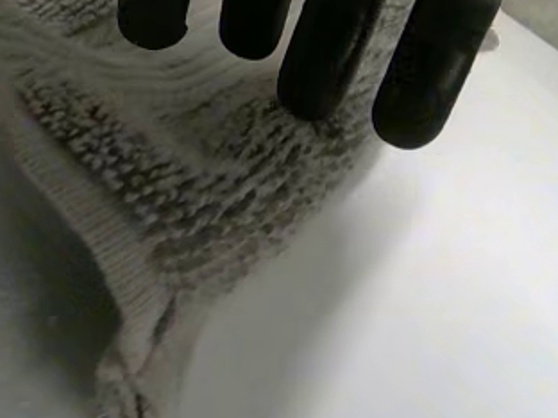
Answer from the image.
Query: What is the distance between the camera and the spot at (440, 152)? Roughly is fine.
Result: 10 in from the camera.
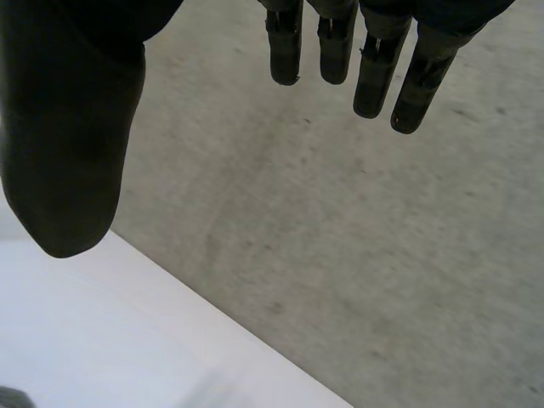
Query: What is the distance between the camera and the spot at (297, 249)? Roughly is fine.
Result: 26 in from the camera.
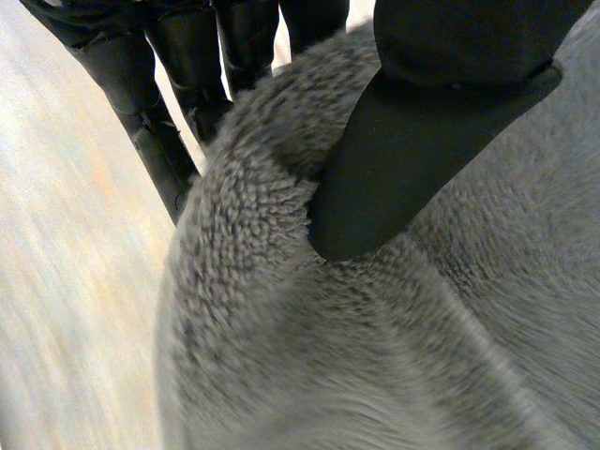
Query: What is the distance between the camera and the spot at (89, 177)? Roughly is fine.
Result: 22 in from the camera.
